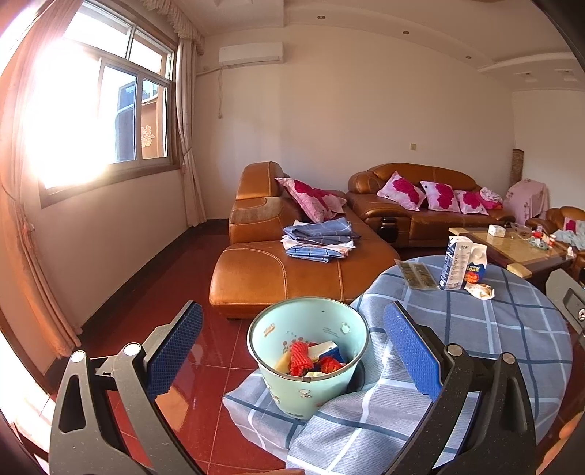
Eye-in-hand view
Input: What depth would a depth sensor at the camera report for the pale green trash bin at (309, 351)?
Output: approx. 0.46 m
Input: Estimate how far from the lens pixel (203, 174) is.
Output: approx. 2.67 m
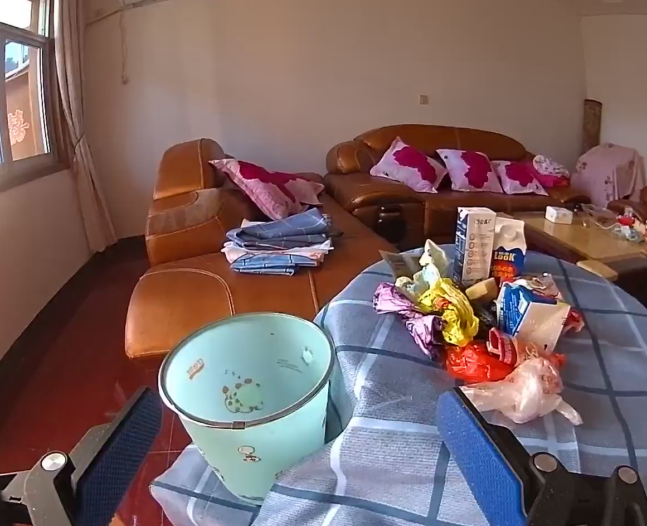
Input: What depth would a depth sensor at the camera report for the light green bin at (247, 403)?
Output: approx. 0.53 m
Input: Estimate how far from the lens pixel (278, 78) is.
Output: approx. 2.52 m
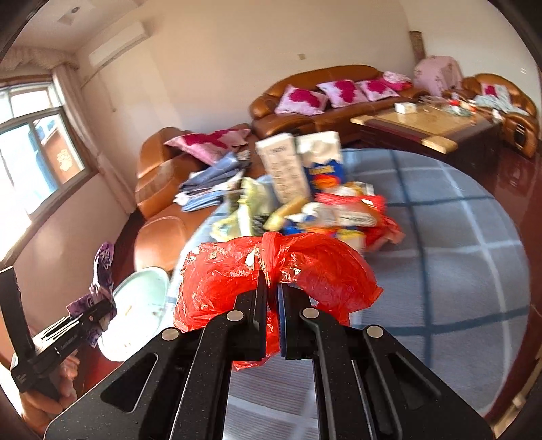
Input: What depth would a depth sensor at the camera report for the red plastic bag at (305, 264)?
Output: approx. 0.11 m
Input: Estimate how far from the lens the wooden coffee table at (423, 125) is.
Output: approx. 0.89 m
